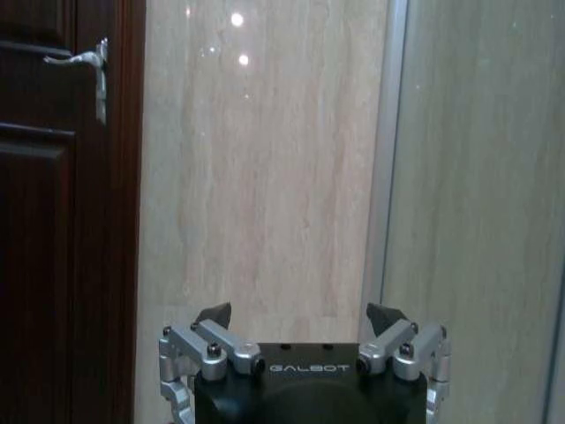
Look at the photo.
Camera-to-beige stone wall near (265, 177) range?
0.618 metres
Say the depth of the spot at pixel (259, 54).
0.600 metres
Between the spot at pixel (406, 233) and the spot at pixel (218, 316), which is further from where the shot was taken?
the spot at pixel (406, 233)
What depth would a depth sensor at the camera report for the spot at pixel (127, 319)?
0.583 metres
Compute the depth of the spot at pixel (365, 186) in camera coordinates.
0.648 metres
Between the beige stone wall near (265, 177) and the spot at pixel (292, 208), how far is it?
0.080 metres
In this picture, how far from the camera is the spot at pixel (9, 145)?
0.643 metres
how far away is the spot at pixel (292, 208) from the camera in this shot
0.630 metres
